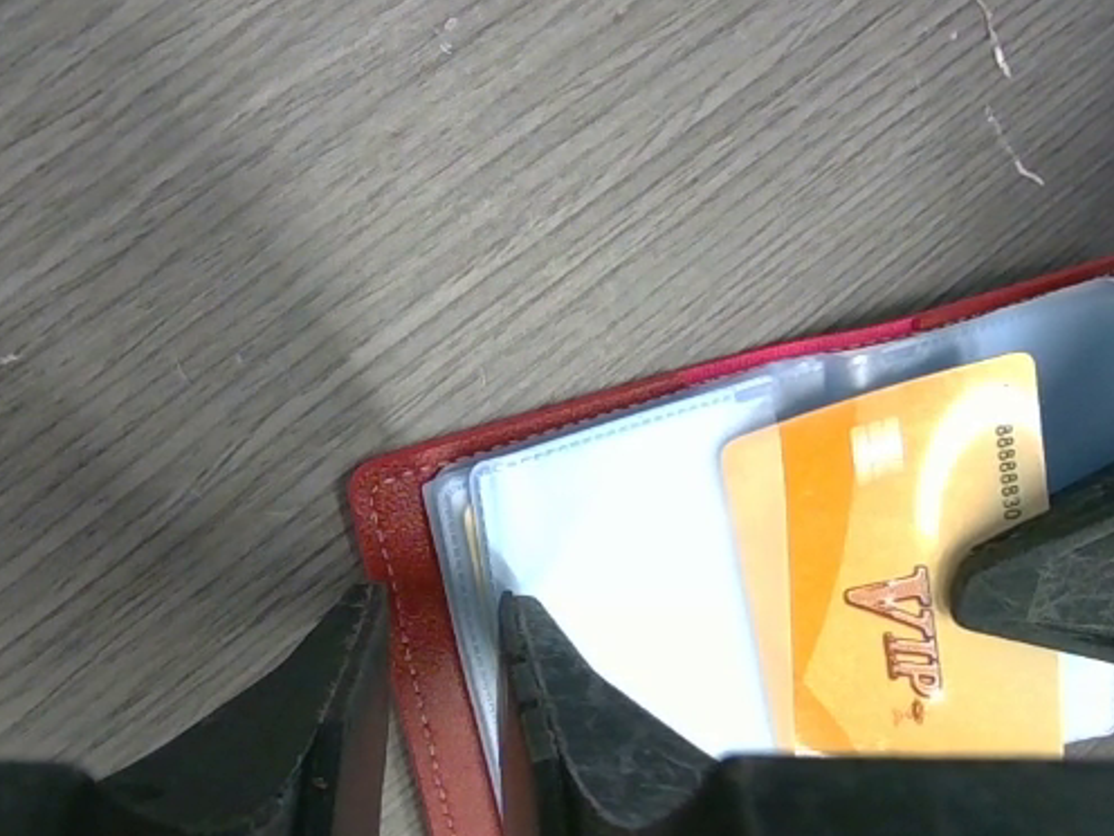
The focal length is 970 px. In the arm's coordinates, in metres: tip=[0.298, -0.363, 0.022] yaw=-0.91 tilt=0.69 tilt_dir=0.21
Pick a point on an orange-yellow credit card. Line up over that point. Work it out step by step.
Orange-yellow credit card: at (892, 477)
Spot straight below the gripper: (425, 603)
Offset right in the image ≈ 0.080 m
Offset up in the image ≈ 0.015 m
Image right, in the arm's axes = (cos(yaw), sin(yaw)) = (cos(-0.91), sin(-0.91)) = (0.614, -0.790)
Image up, in the arm's axes = (-sin(yaw), cos(yaw)) = (0.790, 0.614)
Move = offset right × image right + offset up × image up = 0.080 × (0.614, -0.790) + 0.015 × (0.790, 0.614) = (0.061, -0.054) m
New position = tip + move = (0.298, -0.363) + (0.061, -0.054) = (0.359, -0.417) m
Distance to move = √(0.061² + (-0.054)²) = 0.081 m
Lined up already (within 0.02 m)? 0.081 ≥ 0.02, so no
